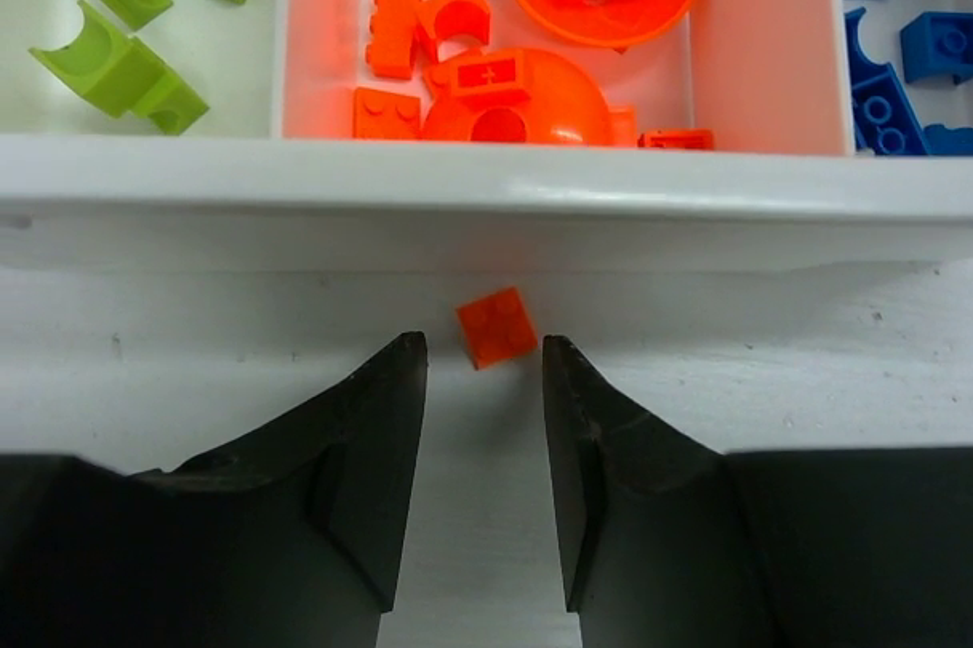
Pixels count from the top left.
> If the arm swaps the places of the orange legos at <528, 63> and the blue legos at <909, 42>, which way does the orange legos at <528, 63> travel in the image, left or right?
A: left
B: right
B
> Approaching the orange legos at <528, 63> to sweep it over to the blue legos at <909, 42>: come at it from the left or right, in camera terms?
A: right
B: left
B
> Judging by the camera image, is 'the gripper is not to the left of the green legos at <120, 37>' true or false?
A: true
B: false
A
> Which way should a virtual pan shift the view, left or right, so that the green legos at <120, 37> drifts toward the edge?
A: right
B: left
A
